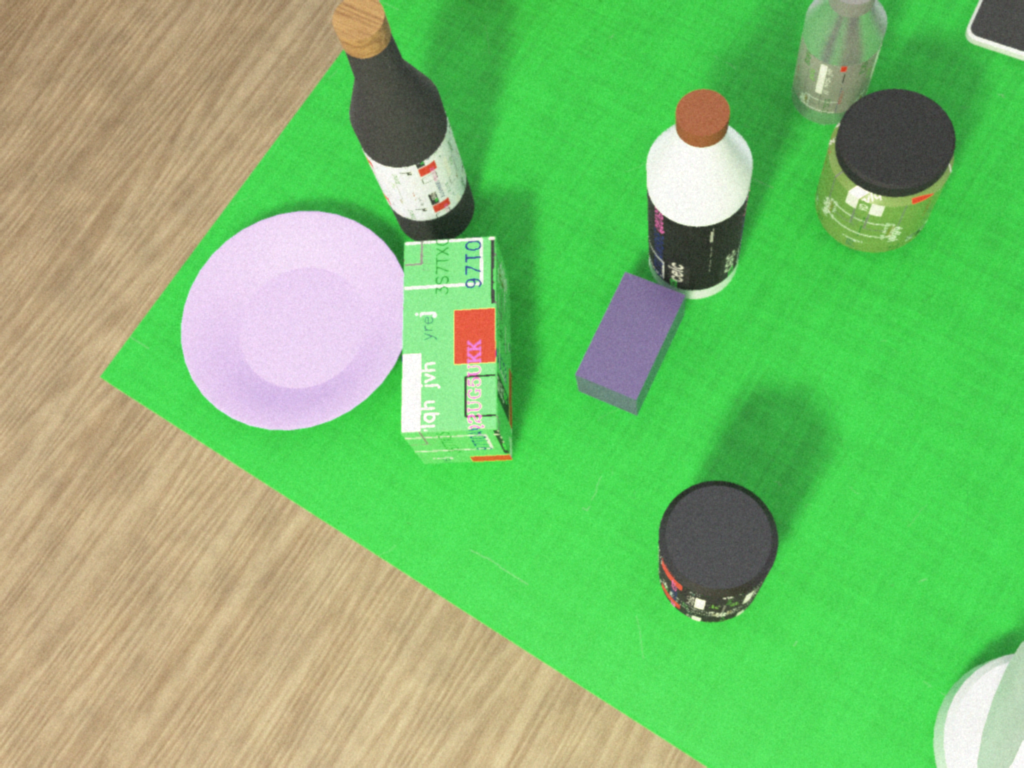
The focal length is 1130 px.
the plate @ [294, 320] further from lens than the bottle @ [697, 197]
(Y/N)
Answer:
Y
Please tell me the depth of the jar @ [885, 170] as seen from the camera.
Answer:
71.3 cm
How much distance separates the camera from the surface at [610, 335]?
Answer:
76.3 cm
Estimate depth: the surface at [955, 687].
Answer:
68.4 cm
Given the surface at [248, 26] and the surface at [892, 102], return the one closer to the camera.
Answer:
the surface at [892, 102]
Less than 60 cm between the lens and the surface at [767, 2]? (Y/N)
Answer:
N
